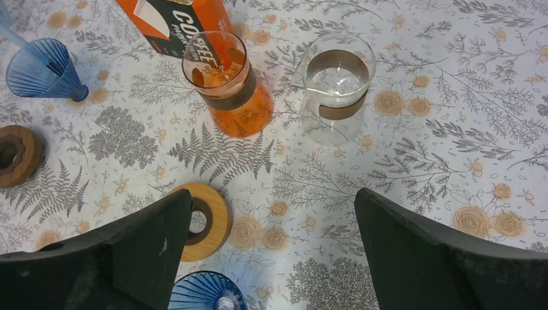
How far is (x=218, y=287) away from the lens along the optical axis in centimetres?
33.3

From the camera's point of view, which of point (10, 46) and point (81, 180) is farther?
point (10, 46)

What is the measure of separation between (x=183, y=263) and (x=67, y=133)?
0.292m

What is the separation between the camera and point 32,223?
426 mm

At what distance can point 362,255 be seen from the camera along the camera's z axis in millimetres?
350

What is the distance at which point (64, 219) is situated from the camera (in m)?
0.420

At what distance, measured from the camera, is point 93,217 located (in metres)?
0.415

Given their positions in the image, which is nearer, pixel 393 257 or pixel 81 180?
pixel 393 257

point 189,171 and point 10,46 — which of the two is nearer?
point 189,171

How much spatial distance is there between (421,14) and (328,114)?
0.266 metres

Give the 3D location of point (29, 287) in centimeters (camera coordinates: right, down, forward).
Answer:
(-4.5, 2.4, 5.2)

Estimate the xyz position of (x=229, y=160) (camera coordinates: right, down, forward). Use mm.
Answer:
(-64, 8, 410)

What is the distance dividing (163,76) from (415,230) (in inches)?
18.41

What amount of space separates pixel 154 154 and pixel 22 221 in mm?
226

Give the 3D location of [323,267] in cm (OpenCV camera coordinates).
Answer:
(6.1, 13.9, 35.2)

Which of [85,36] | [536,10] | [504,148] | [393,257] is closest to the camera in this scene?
[393,257]

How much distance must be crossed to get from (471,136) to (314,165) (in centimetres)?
20.8

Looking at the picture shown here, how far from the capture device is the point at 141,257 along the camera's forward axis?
3.67 inches

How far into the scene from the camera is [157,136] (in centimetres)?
43.8

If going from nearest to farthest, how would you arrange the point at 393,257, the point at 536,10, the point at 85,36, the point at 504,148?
the point at 393,257 < the point at 504,148 < the point at 536,10 < the point at 85,36

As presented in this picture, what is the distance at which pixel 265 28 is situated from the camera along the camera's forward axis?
46.7cm

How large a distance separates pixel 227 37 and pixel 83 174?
0.311 m

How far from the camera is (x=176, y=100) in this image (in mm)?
452
